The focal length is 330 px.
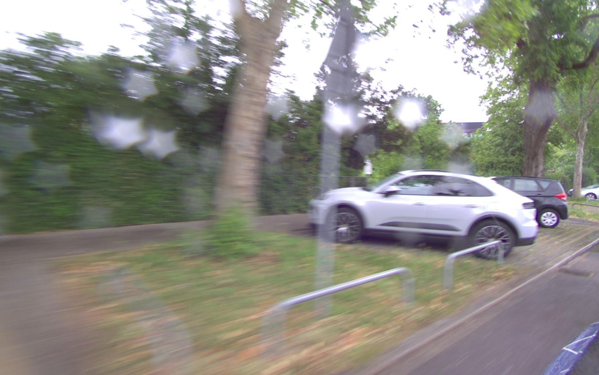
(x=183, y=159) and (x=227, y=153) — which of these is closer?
(x=227, y=153)

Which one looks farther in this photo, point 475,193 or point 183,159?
point 183,159

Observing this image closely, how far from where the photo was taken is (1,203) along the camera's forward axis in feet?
21.9

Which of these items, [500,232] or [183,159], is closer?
[500,232]

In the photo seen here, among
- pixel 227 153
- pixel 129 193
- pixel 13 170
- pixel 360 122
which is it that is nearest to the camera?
pixel 227 153

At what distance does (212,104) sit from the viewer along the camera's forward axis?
904cm

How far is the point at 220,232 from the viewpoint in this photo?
5.51 m

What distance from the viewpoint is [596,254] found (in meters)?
7.19

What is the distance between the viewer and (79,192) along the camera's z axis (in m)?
7.43

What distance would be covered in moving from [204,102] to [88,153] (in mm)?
2831

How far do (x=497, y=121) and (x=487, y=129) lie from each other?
2.84 metres

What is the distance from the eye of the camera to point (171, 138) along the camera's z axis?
8804mm

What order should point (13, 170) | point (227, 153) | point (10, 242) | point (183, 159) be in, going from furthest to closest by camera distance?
point (183, 159)
point (13, 170)
point (10, 242)
point (227, 153)

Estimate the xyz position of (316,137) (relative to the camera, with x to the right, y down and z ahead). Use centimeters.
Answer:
(72, -196, 1355)

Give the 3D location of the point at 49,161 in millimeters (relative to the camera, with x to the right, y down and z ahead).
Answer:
(-5229, -529, 7078)

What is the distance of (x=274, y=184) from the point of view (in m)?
10.4

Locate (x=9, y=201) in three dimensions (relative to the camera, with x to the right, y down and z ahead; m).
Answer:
(-5.78, 0.27, 6.77)

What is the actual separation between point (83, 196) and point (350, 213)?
585 cm

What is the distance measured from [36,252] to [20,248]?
0.55 m

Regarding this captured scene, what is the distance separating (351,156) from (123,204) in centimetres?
898

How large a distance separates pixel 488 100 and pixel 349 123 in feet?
63.2

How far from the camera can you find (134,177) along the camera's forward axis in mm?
8103

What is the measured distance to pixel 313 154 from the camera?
11921mm
